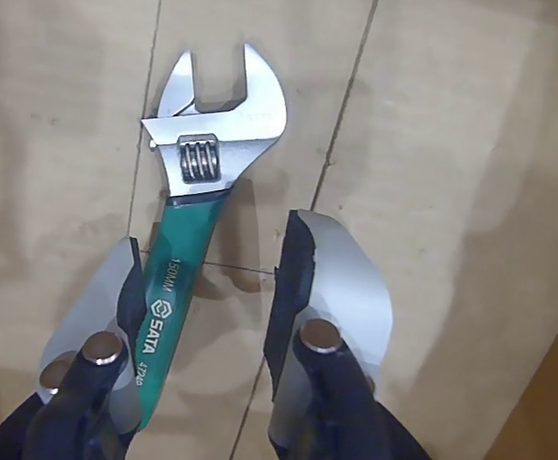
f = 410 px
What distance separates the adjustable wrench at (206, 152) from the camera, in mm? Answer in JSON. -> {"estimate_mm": 132}
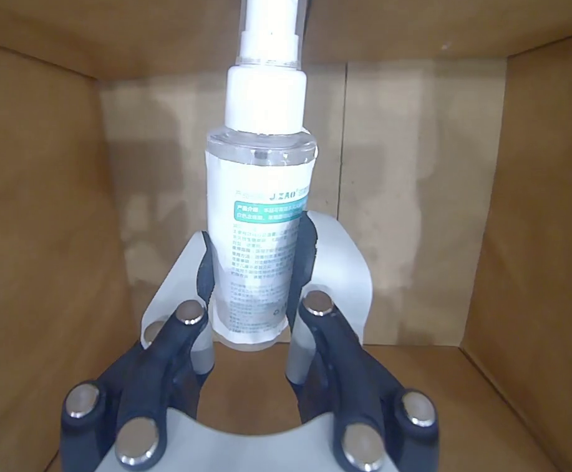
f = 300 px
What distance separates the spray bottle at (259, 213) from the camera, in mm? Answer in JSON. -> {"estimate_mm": 107}
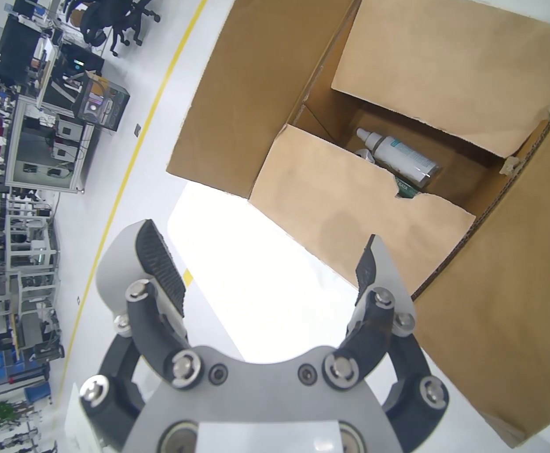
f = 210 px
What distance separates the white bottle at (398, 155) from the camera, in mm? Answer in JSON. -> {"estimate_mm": 326}
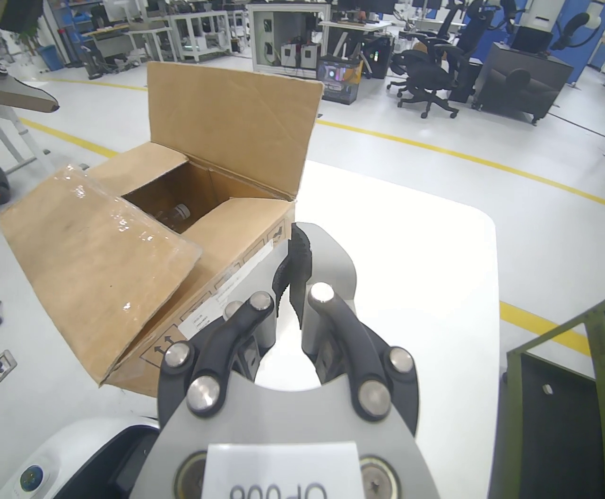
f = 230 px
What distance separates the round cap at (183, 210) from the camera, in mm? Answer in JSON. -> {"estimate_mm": 441}
